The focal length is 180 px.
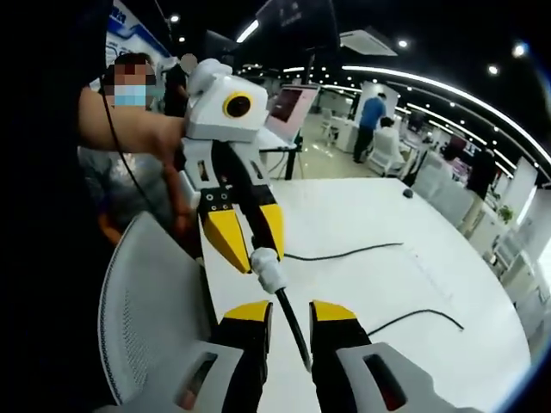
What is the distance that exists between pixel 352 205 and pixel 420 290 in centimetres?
40.1

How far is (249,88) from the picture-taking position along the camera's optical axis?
0.126 m

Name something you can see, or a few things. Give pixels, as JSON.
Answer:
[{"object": "cable", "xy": [293, 325]}, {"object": "mesh chair", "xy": [147, 301]}]

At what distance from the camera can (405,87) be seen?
3.466m

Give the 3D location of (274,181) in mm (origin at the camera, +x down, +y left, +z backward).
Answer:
(-122, 36, -696)

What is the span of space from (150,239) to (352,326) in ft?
1.010

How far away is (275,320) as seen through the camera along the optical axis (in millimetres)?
291

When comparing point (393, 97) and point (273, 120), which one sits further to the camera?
point (393, 97)

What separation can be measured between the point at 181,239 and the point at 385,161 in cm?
260.7

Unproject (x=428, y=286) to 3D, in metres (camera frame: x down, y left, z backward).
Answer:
(0.217, -0.432, -0.384)

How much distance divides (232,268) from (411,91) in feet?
21.174

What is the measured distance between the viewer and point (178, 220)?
0.668 m

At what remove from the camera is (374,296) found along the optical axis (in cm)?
35.6

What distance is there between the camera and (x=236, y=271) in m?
0.363

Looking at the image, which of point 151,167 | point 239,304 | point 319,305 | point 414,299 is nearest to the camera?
point 319,305

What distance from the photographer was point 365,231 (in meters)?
0.543

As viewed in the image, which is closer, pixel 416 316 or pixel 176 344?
pixel 176 344

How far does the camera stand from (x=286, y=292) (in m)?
0.344
